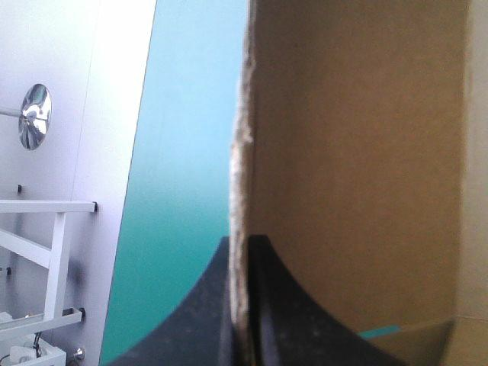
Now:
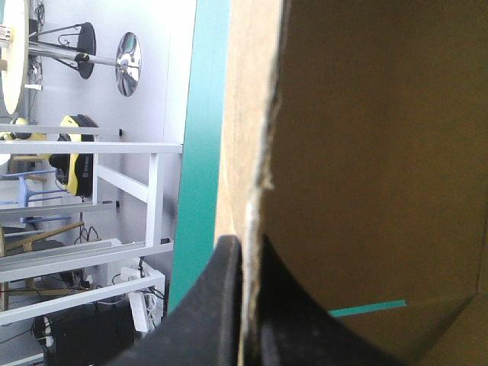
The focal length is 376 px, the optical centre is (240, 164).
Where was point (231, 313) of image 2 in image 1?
on the gripper
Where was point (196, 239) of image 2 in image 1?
[138, 307]
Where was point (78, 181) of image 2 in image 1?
out of view
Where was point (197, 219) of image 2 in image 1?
[141, 285]
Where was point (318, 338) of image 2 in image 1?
on the gripper
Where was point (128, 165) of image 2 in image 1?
[26, 226]
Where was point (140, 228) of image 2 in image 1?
[37, 298]
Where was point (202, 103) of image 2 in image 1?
[151, 164]
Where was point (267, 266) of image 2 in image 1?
on the gripper
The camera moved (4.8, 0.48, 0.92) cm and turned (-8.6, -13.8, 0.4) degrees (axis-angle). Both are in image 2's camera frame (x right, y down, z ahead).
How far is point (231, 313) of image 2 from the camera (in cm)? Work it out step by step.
In image 1: it moves with the camera, so can't triangulate
Estimated depth: about 7.6 cm
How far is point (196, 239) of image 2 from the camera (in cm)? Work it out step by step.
In image 1: (138, 307)
Lens distortion: small
With the camera's turn undone = (138, 307) rotated by (8.6, 13.8, -0.4) degrees = (234, 242)
Parallax in x = 234 - 196 = 38 px
Pixels from centre = 234 - 240 = -6 px
Depth = (focal length * move right - pixels from centre * move ahead) / parallax = (376 * 4.8 - (-6) * 0.92) / 38 = (1804.8 - (-5.52)) / 38 = 1810.32 / 38 = 47.6 cm
